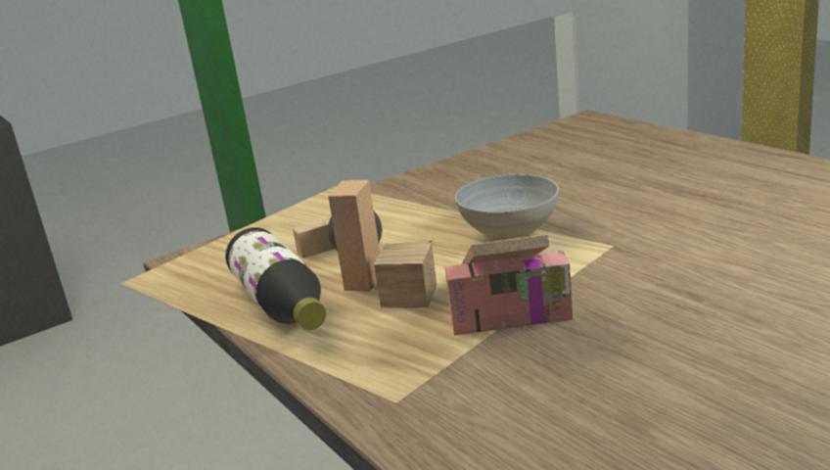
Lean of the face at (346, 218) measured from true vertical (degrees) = 0
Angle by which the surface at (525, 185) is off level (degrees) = 72
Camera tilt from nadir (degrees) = 67
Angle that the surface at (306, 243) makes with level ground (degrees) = 90
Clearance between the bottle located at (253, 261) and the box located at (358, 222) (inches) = 1.4
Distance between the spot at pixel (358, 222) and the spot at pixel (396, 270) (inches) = 2.8
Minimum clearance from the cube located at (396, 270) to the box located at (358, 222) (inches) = 0.8
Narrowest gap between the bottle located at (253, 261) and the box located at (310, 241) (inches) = 1.3
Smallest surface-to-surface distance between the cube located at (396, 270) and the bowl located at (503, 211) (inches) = 3.5
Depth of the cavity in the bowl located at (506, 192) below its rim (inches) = 1.9
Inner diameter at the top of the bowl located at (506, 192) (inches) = 4.8
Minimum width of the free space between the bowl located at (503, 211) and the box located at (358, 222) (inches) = 4.3
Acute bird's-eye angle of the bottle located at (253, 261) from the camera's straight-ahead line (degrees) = 25
